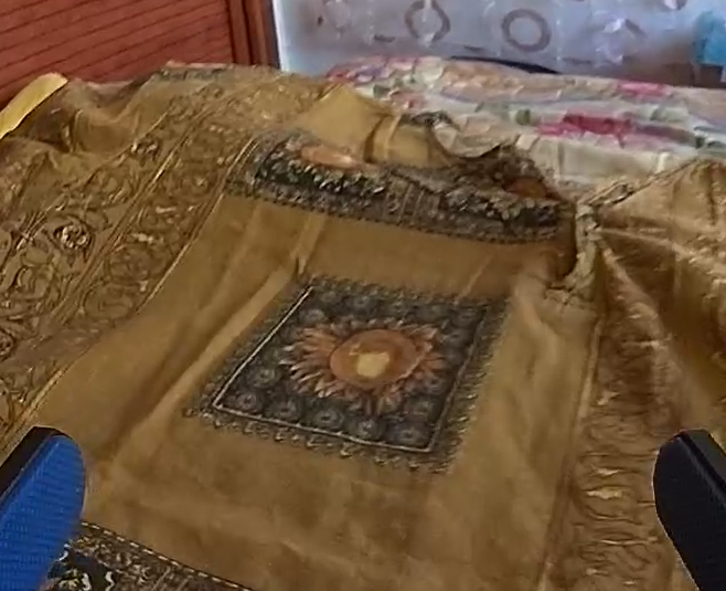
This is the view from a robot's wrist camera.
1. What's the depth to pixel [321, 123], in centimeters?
47.7cm
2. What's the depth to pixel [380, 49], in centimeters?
225.0cm
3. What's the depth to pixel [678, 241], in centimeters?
32.8cm
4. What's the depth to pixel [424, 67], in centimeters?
145.7cm
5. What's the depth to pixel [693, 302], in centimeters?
29.0cm
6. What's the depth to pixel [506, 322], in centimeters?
29.9cm
